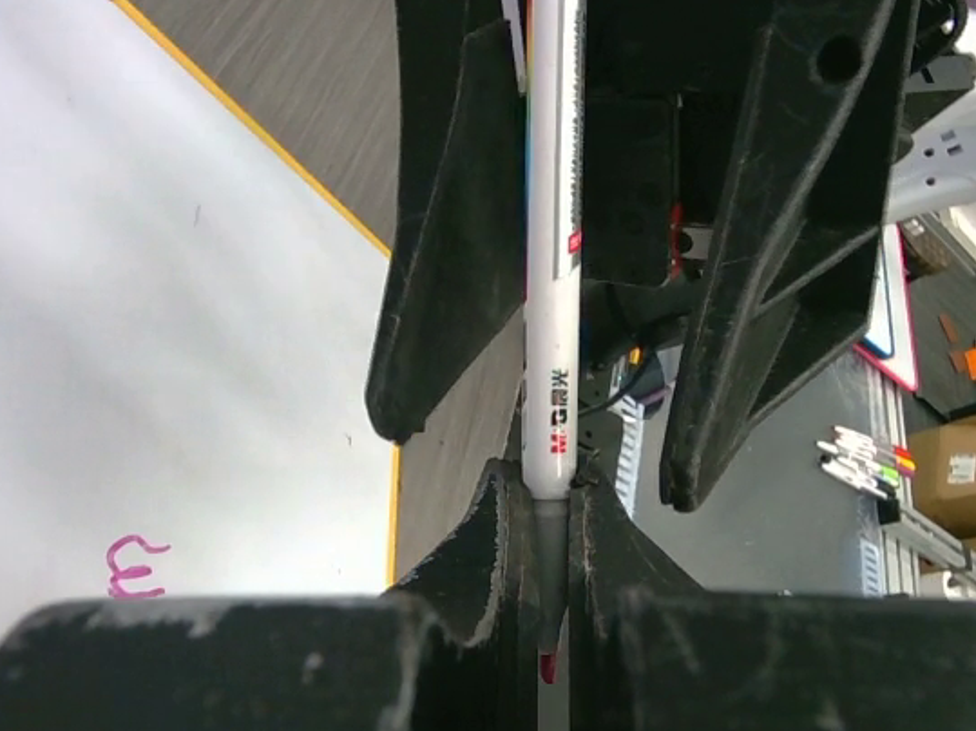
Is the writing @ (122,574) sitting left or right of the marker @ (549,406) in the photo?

left

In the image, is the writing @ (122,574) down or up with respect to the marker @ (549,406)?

down

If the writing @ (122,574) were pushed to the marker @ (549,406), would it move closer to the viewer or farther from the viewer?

closer

